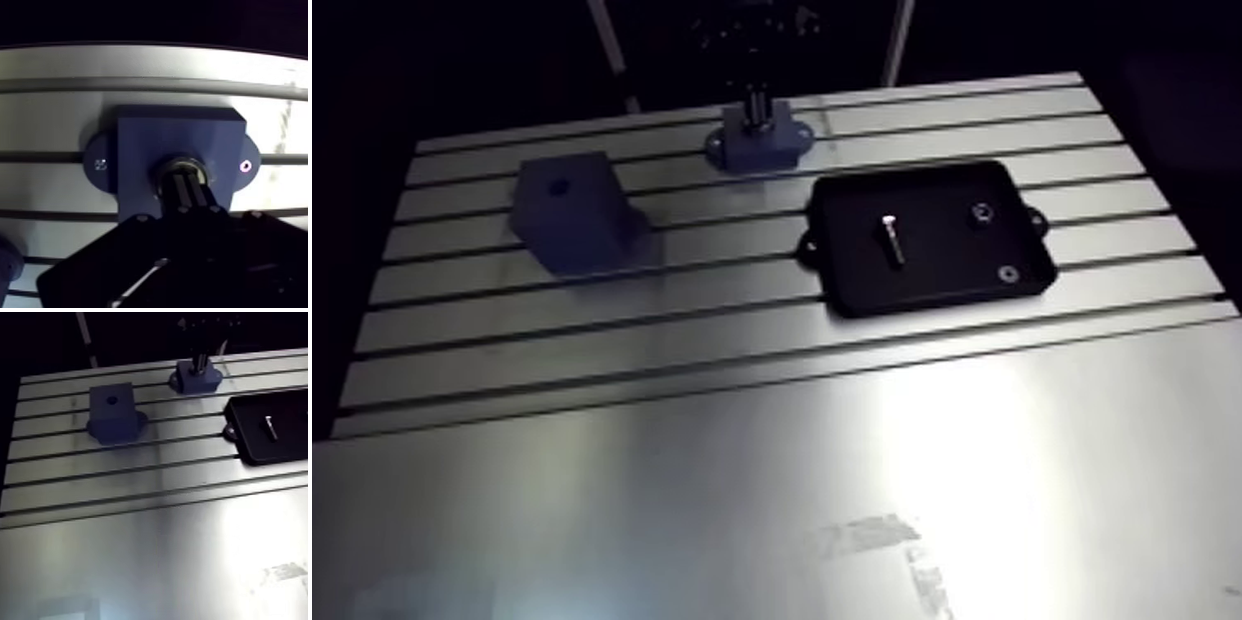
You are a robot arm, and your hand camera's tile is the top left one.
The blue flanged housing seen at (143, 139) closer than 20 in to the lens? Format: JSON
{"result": true}
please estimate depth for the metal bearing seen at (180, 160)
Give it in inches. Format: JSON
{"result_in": 7.1}
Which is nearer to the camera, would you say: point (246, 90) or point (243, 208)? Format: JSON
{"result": "point (246, 90)"}
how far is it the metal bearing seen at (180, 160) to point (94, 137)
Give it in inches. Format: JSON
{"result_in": 2.2}
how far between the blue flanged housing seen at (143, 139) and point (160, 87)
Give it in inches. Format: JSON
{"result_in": 1.5}
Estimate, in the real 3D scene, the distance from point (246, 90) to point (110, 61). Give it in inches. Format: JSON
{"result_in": 3.5}
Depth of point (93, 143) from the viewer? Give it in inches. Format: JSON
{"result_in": 7.6}
